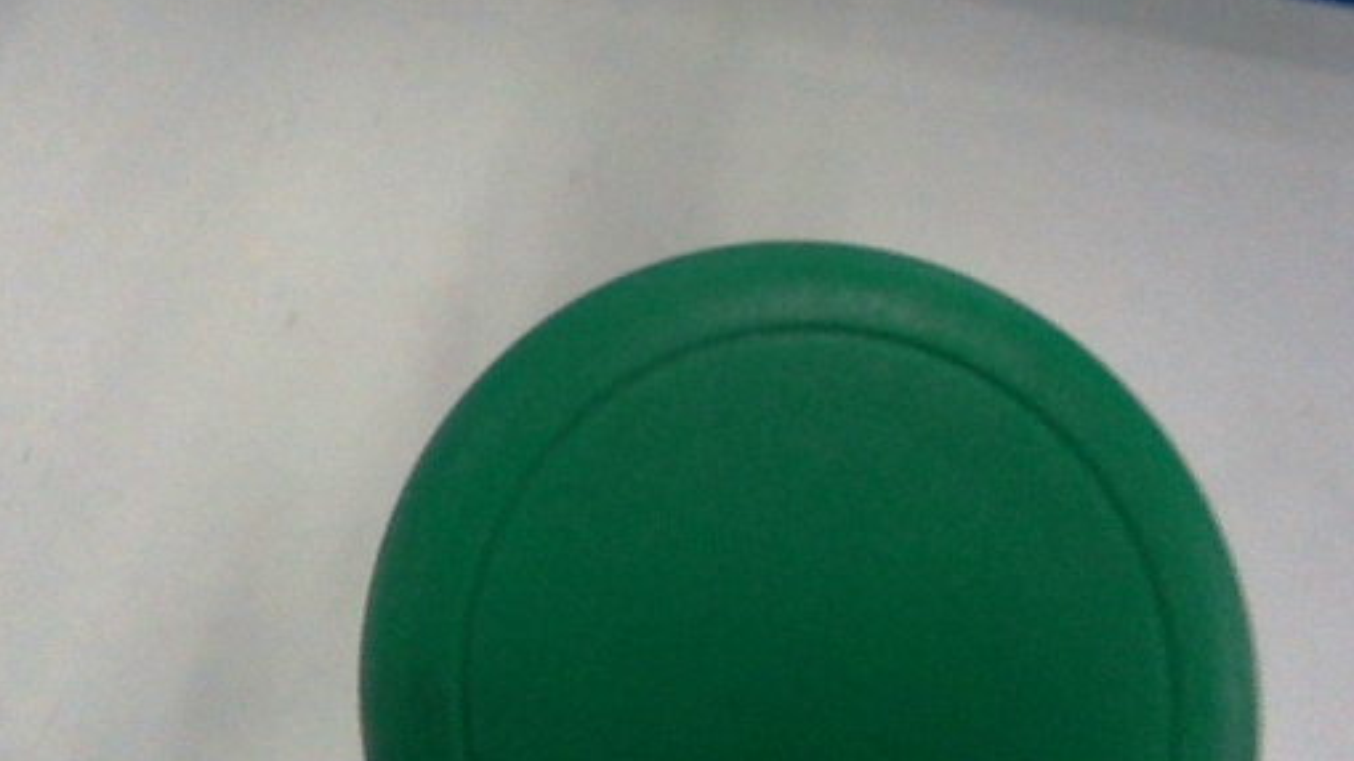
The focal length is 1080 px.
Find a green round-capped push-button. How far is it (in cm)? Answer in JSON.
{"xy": [810, 637], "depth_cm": 6.6}
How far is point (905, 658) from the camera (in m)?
0.065
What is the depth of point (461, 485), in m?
0.069
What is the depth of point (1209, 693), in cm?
6.5
